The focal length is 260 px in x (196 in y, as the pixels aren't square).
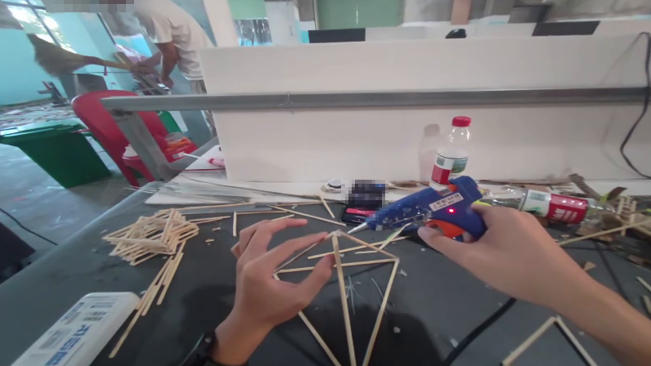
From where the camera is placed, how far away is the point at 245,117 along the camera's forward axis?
0.59 meters

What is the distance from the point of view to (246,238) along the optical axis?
29.9cm

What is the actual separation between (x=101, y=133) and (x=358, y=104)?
169.7cm

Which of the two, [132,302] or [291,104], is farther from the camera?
[291,104]

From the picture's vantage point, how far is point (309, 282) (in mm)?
264

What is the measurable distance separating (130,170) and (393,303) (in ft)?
6.69

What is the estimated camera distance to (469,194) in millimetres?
219

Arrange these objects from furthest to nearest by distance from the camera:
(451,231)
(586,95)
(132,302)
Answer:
(586,95) > (132,302) > (451,231)

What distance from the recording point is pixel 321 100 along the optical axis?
537mm

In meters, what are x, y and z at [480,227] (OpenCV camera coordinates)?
(0.138, 0.052, 0.225)

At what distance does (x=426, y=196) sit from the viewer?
0.747ft

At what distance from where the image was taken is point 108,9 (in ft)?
21.31

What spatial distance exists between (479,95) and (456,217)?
486 mm

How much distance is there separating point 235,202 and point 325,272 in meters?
0.40

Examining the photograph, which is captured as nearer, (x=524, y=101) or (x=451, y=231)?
(x=451, y=231)

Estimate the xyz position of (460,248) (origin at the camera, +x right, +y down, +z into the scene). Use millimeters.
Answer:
(116, 73, 218)

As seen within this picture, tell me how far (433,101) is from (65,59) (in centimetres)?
211.6

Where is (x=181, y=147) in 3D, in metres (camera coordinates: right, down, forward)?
(-0.931, -0.312, 1.702)

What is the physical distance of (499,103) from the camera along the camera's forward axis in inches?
20.97

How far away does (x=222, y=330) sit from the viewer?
0.27 metres

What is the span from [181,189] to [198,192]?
0.164 ft

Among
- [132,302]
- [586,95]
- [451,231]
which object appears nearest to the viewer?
[451,231]

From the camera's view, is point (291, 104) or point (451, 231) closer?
point (451, 231)
